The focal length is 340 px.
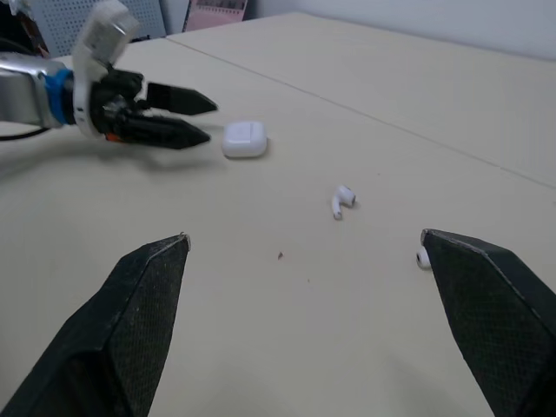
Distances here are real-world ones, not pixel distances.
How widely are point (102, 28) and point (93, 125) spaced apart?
0.265ft

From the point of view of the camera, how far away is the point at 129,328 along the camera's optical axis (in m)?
0.06

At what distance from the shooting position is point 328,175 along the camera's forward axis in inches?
11.67

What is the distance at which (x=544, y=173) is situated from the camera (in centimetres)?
29.0

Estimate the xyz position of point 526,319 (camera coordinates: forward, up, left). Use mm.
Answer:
(61, -20, -45)

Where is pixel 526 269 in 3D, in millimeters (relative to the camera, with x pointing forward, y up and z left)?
(69, -12, -51)

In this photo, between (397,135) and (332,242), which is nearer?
(332,242)

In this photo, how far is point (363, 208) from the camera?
25.8 centimetres

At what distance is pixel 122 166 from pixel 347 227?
217mm

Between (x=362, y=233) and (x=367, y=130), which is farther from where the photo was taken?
(x=367, y=130)

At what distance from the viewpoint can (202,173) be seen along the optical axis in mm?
308

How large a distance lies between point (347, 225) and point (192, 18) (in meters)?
1.10

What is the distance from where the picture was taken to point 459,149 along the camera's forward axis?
12.81 inches

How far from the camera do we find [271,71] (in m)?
0.53

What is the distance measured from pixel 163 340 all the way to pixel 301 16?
0.95 m

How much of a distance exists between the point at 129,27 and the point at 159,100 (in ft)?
0.28

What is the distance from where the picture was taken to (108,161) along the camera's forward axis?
12.84 inches

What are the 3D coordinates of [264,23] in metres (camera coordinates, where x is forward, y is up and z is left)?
(0.817, 0.452, 0.036)

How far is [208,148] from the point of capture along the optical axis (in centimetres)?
34.2

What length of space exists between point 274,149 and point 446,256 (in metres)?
0.26
